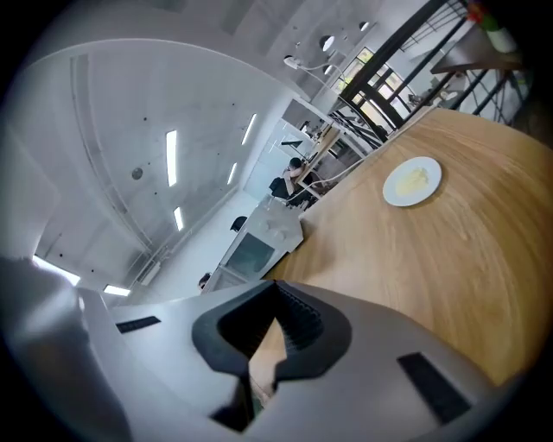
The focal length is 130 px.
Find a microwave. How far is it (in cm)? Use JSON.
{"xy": [271, 232], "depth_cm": 54.0}
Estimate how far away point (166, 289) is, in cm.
344.1
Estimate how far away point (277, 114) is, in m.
4.14
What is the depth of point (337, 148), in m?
3.48
